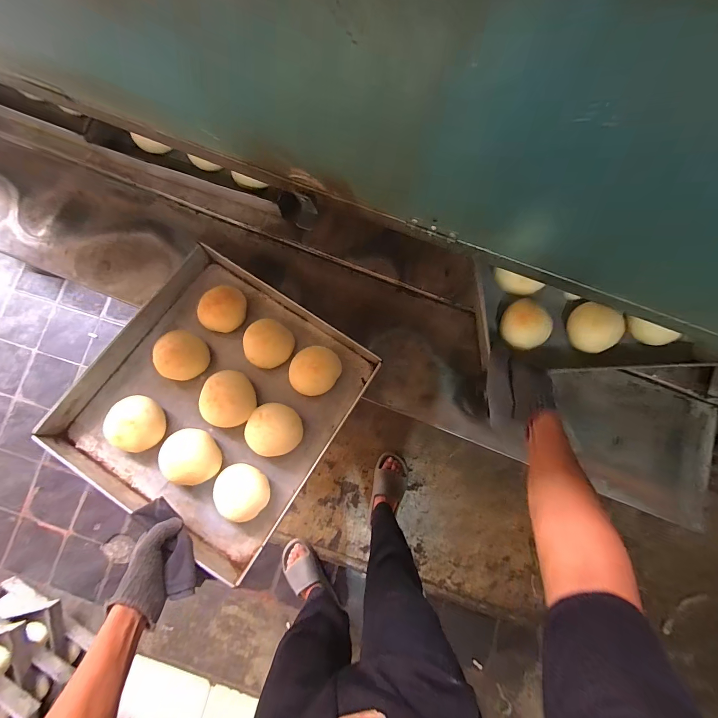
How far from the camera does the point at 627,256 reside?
57.0 centimetres

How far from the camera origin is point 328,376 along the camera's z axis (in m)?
0.64

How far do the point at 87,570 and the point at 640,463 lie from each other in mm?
1827

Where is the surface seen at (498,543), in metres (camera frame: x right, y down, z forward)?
(0.512, 0.679, 1.229)

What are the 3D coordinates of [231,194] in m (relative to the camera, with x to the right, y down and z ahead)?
(-0.276, -0.356, 0.722)

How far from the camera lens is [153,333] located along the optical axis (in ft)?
2.27

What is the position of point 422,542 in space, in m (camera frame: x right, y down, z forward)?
(0.233, 0.686, 1.244)

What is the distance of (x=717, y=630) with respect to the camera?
3.918ft

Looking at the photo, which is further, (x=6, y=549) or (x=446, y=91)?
(x=6, y=549)

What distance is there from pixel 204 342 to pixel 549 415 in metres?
0.64

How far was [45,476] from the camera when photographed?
1324mm

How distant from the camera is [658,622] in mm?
1246

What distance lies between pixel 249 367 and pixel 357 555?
3.006 feet

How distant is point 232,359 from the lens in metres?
0.69

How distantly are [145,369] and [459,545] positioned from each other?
1200 millimetres

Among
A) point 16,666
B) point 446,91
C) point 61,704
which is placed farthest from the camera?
point 16,666

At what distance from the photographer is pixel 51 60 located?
44.7 cm

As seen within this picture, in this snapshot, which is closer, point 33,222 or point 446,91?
point 446,91

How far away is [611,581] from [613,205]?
0.57 meters

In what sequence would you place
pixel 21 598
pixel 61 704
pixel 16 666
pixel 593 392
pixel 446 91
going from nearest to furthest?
pixel 61 704
pixel 446 91
pixel 593 392
pixel 16 666
pixel 21 598

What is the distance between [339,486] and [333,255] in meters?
0.90

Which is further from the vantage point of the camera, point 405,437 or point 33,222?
point 405,437

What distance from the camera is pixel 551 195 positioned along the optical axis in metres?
0.64
